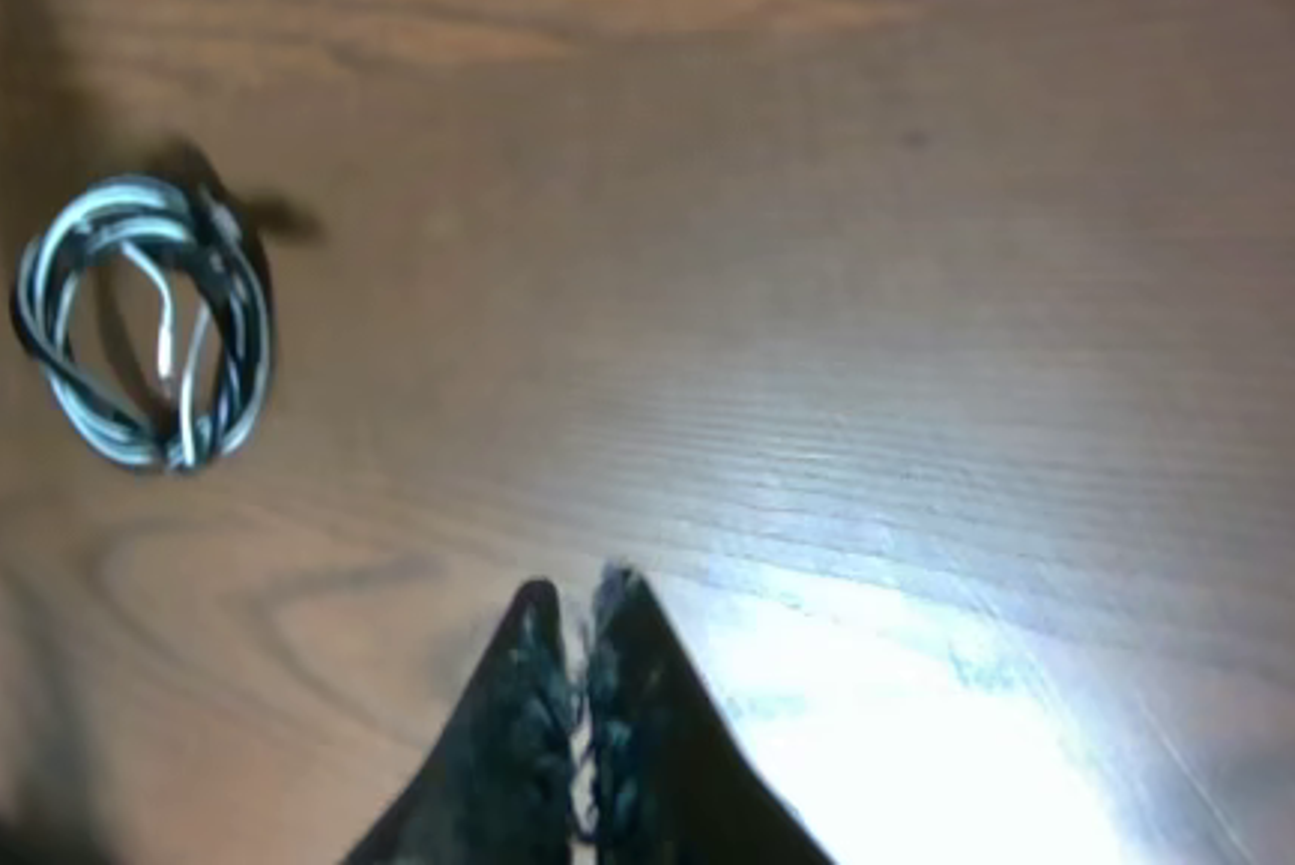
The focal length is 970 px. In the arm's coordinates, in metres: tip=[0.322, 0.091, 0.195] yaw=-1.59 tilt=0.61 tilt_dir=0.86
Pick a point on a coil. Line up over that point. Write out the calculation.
Coil: at (52, 357)
Spot straight below the gripper: (900, 416)
Error right in the picture ≈ -0.332 m
Error up in the picture ≈ 0.003 m
Picture right, in the arm's axes = (cos(yaw), sin(yaw)) = (cos(-1.59), sin(-1.59)) = (-0.019, -1.000)
Picture up, in the arm's axes = (-sin(yaw), cos(yaw)) = (1.000, -0.019)
Move = error right × picture right + error up × picture up = -0.332 × (-0.019, -1.000) + 0.003 × (1.000, -0.019) = (0.009, 0.332) m
Goal = tip + move = (0.322, 0.091) + (0.009, 0.332) = (0.331, 0.423) m
Distance to move = √(0.009² + 0.332²) = 0.332 m
Lined up to begin with (within 0.02 m)? 0.332 ≥ 0.02, so no
